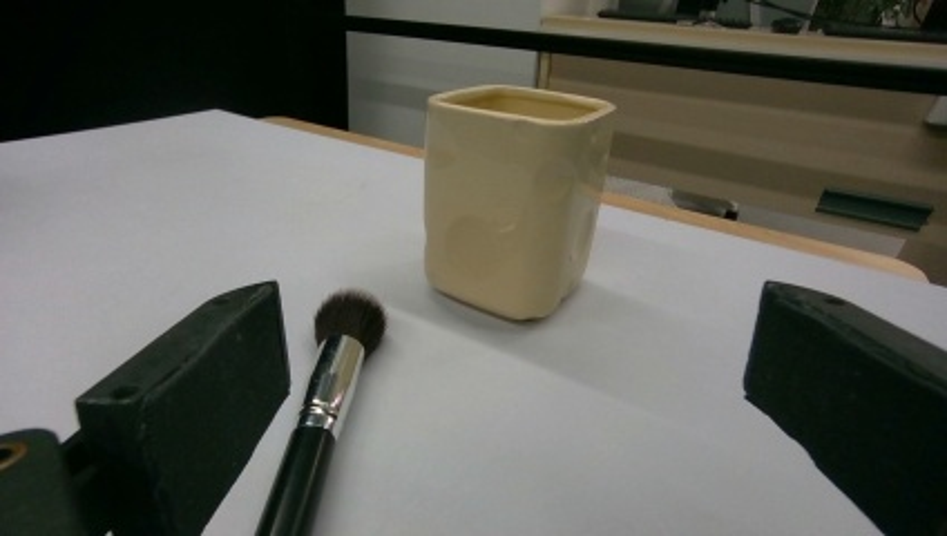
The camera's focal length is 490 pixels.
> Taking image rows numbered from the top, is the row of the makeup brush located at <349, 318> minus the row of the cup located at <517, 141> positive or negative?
positive
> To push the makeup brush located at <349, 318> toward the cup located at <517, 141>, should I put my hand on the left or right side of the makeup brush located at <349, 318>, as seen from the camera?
left
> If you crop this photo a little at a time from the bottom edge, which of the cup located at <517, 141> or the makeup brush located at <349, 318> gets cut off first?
the makeup brush
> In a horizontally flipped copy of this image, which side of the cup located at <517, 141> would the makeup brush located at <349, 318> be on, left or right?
right
